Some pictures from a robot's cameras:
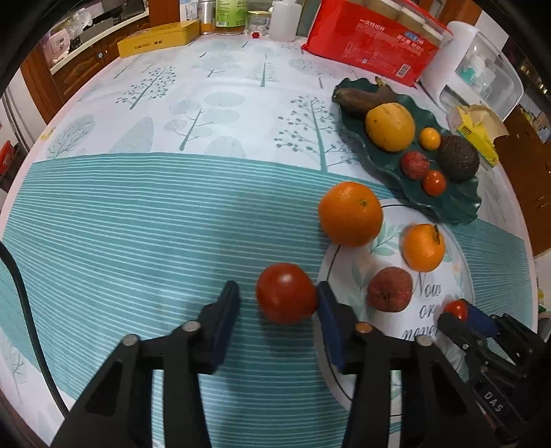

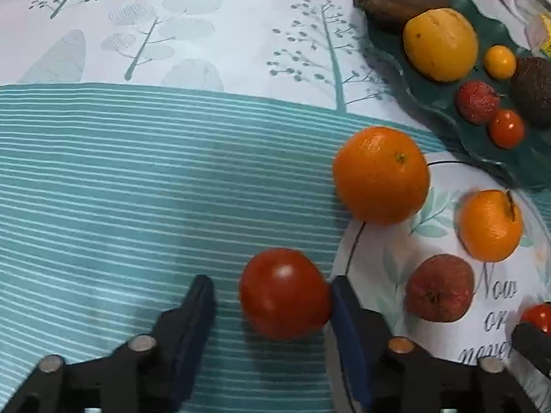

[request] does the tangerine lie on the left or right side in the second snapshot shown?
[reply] right
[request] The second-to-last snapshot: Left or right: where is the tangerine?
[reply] right
